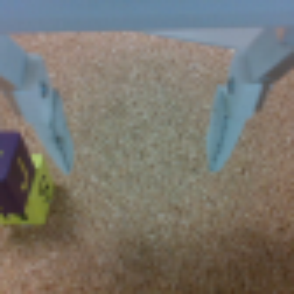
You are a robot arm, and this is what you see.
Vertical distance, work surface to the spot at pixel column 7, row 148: 7.1 centimeters
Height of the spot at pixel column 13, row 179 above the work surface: 6.1 centimeters
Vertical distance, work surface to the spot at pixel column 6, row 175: 6.9 centimeters
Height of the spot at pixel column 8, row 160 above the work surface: 7.0 centimeters
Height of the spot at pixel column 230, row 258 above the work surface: 0.0 centimeters
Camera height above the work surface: 23.2 centimeters
